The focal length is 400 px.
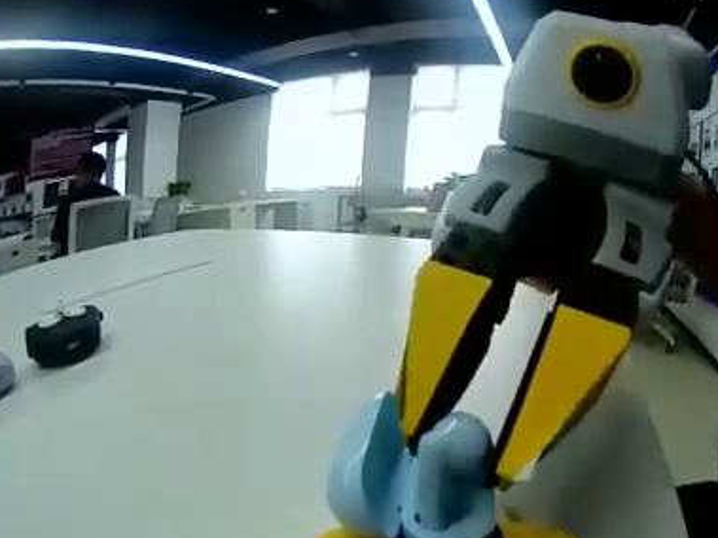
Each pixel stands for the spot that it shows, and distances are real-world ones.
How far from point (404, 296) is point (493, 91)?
489.7 cm

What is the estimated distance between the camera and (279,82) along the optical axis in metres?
5.659

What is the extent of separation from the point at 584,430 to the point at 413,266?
42.5 cm

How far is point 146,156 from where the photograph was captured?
18.415ft

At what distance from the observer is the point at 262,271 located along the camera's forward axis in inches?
20.62

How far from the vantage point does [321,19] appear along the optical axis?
375.8cm

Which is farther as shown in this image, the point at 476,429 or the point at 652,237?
the point at 652,237

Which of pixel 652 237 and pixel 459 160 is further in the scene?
pixel 459 160

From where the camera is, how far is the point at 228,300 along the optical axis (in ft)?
1.295

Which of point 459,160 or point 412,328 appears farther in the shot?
point 459,160

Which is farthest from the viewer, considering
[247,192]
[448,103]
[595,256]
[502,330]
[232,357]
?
[247,192]

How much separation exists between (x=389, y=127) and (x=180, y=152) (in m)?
3.937

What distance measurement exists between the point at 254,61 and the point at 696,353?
19.238ft

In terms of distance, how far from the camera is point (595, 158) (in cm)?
13.0

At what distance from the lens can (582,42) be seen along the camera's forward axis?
4.35 inches

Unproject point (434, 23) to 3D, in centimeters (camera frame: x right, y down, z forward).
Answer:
(65.2, -271.4, 372.8)

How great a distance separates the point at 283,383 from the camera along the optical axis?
0.220m

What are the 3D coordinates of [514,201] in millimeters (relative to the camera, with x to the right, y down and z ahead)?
(52, -24, 128)

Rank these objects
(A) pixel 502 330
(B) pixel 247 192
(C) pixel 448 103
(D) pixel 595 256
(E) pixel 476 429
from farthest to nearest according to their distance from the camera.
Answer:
(B) pixel 247 192 > (C) pixel 448 103 > (A) pixel 502 330 > (D) pixel 595 256 > (E) pixel 476 429

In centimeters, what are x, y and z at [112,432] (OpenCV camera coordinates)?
(-13.0, 7.3, 16.2)

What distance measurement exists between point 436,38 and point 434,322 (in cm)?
495.4

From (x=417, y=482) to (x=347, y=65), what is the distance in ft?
19.033

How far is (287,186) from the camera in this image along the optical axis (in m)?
5.808
